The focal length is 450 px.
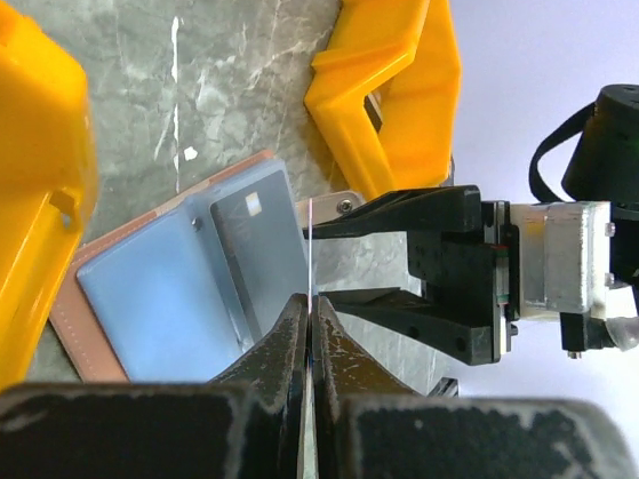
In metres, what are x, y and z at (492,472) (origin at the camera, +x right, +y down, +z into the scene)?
(0.014, 0.019, 0.035)

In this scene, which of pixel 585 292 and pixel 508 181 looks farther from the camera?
pixel 508 181

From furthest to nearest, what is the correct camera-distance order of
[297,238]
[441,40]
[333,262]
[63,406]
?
1. [441,40]
2. [333,262]
3. [297,238]
4. [63,406]

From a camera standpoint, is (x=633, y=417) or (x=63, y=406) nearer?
(x=63, y=406)

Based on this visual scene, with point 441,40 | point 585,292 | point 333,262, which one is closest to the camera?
point 585,292

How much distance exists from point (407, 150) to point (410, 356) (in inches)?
10.63

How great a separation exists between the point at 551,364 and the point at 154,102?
2.364ft

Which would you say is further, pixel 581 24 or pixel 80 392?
pixel 581 24

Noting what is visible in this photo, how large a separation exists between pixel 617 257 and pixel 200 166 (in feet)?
0.80

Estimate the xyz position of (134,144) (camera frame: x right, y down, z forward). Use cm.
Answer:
(-7.8, -4.0, 18.8)

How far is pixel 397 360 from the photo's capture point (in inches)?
19.28

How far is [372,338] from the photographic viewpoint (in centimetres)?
42.4

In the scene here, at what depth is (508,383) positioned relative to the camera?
2.420 feet

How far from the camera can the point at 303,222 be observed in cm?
30.1

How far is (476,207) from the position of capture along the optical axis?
218 millimetres

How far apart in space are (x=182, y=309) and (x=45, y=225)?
9.3 centimetres

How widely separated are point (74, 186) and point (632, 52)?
2.621 ft

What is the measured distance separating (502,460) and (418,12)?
32.3 cm

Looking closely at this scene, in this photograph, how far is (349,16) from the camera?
357 mm

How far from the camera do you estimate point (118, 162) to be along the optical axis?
181mm

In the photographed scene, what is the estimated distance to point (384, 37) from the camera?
0.31 m

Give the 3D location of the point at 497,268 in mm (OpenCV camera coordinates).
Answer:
(89, 14, 222)

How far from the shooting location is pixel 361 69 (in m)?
0.29
